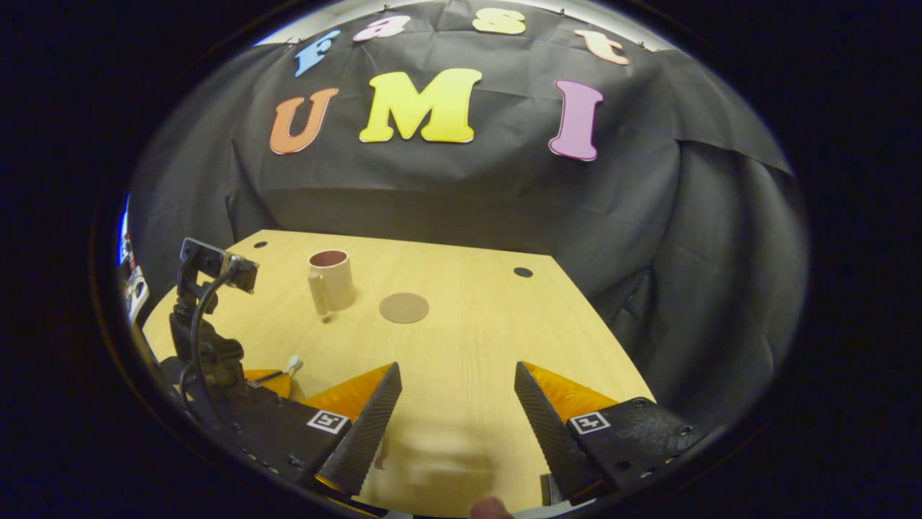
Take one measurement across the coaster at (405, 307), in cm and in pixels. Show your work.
Real size: about 9.1 cm
Edge pixels: (379, 308), (428, 308)
Apparent size = 428 - 379 = 49 px
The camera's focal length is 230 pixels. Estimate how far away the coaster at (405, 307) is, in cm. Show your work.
Depth = focal length * real size / apparent size = 230 * 9.1 / 49 = 42.7 cm
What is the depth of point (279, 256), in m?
0.503
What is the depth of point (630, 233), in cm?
61.5
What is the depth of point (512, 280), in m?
0.548
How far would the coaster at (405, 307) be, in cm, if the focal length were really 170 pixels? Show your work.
Depth = focal length * real size / apparent size = 170 * 9.1 / 49 = 31.6 cm
